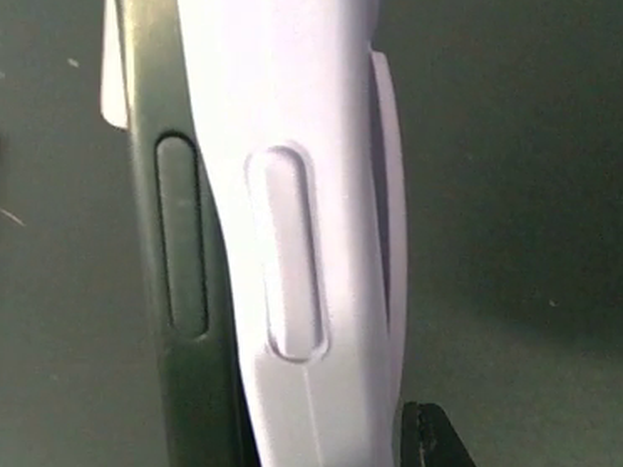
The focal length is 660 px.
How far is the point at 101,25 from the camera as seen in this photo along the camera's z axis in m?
0.36

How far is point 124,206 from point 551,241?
21.3 centimetres

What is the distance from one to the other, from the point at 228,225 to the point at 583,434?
14.8 centimetres

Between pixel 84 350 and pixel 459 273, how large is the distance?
8.35 inches

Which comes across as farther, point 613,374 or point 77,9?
point 77,9

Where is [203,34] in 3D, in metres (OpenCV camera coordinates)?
(-0.008, -0.014, 0.048)

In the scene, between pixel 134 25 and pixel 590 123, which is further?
pixel 590 123

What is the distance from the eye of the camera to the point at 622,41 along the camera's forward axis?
0.559 feet

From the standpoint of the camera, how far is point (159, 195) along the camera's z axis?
58 millimetres

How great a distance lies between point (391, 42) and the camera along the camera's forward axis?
0.735 feet

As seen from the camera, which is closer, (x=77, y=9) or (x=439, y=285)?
(x=439, y=285)

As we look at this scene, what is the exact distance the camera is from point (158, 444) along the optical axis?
285 mm

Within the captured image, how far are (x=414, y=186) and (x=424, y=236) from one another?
0.67 inches

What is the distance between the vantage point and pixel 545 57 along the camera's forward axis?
185 millimetres

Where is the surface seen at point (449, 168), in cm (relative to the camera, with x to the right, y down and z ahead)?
(4.3, -2.0, 20.3)

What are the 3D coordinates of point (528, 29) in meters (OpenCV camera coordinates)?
(0.065, -0.061, 0.189)

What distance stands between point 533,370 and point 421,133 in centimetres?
8.2

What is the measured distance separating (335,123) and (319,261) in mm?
11

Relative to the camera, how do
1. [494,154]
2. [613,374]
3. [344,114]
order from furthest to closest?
[494,154] → [613,374] → [344,114]

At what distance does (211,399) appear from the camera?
63mm

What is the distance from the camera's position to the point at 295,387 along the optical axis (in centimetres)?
5.6

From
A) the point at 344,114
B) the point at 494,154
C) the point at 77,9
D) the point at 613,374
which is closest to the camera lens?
the point at 344,114

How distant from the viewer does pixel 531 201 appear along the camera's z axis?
183 mm
